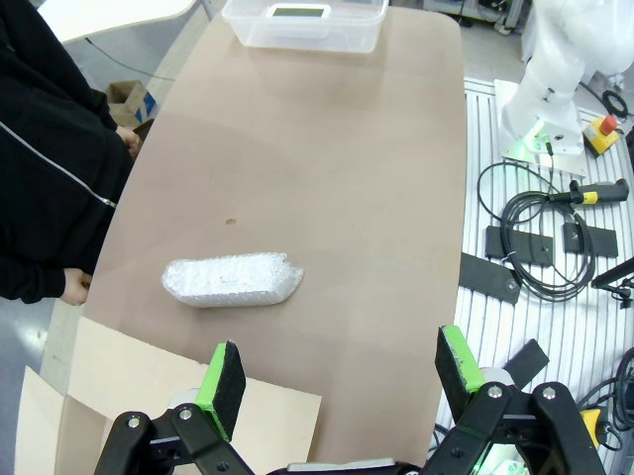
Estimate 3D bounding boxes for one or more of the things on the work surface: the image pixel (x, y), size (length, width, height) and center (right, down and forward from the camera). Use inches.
1. bubble wrapped package: [254, 279], [7.0, 2.3, 3.2], [-4.4, 2.5, 18.9] in

